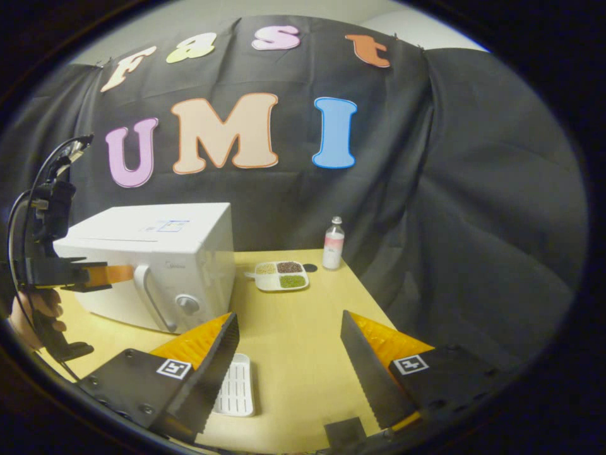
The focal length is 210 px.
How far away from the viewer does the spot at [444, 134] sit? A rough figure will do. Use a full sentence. Relative to the camera, the spot at [444, 134] sits at a depth of 603 millimeters.
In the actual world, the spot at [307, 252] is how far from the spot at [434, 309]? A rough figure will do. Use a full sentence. The 3D distance between the spot at [307, 252] and the spot at [434, 309] comes to 654 millimeters.
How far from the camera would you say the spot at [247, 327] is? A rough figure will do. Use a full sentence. The spot at [247, 327] lies at roughly 385 millimeters from the camera.
